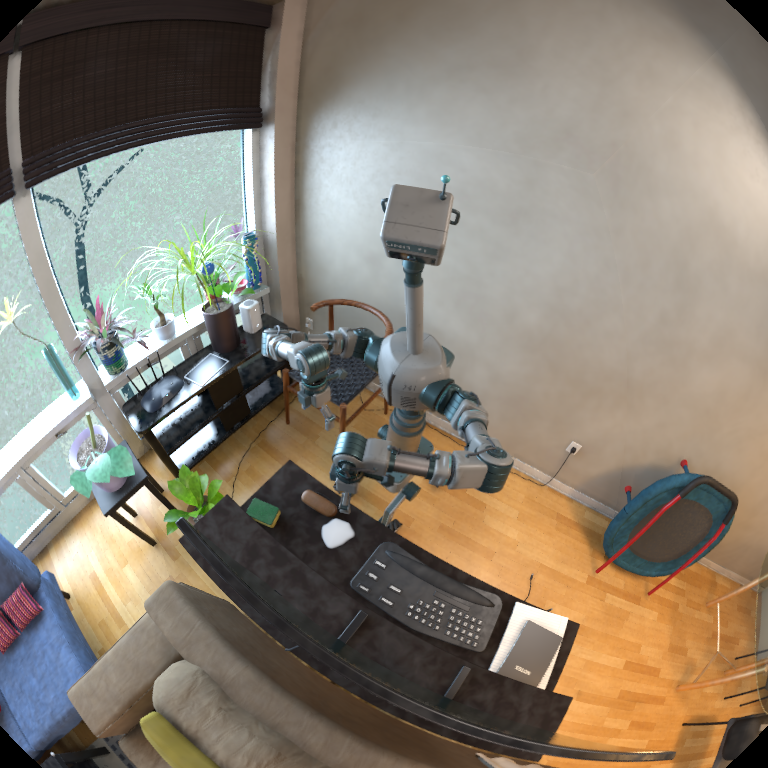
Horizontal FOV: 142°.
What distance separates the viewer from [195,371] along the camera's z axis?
60.92 inches

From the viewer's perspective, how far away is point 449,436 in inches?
83.76

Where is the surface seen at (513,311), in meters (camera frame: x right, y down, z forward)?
(0.642, -0.359, 1.416)

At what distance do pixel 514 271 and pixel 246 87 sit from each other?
1.803m

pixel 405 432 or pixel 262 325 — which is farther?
pixel 262 325

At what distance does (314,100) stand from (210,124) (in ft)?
2.007

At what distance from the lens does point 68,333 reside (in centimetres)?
96.7

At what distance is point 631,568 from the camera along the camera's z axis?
4.328 ft

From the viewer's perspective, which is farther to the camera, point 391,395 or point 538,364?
point 538,364

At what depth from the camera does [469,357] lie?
5.653ft

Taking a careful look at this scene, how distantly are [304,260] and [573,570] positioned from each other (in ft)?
8.934

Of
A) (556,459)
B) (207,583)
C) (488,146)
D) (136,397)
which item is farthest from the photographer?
(556,459)

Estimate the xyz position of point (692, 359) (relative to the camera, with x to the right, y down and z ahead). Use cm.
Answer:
(144.7, -11.5, 93.4)

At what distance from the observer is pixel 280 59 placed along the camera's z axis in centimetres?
97.6

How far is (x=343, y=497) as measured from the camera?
2.352ft

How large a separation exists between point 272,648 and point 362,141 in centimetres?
239.7

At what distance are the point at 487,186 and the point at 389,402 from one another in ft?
3.417

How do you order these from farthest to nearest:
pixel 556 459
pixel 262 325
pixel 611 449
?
pixel 262 325 → pixel 556 459 → pixel 611 449

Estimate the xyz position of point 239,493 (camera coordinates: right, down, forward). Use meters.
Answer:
(-0.868, 0.658, 1.644)

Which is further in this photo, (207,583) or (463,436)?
(207,583)

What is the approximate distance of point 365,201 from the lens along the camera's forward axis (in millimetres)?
1503

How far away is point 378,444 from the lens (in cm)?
62.7

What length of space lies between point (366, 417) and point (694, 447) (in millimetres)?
2167
